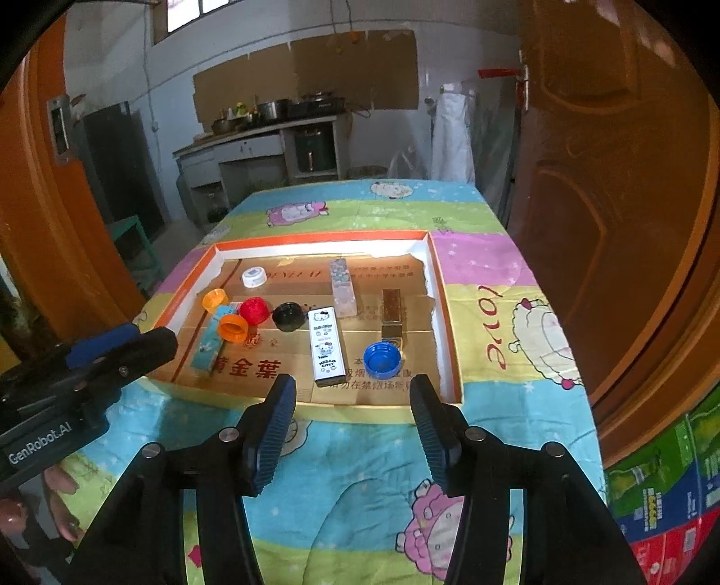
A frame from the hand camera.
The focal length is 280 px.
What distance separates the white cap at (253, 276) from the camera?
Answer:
0.317 m
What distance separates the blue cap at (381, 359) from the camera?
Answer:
0.224 m
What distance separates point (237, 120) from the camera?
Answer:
1.413 m
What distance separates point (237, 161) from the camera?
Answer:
1.677 m
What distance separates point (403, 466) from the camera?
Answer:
0.166 m
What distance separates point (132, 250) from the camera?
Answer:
1.960 m
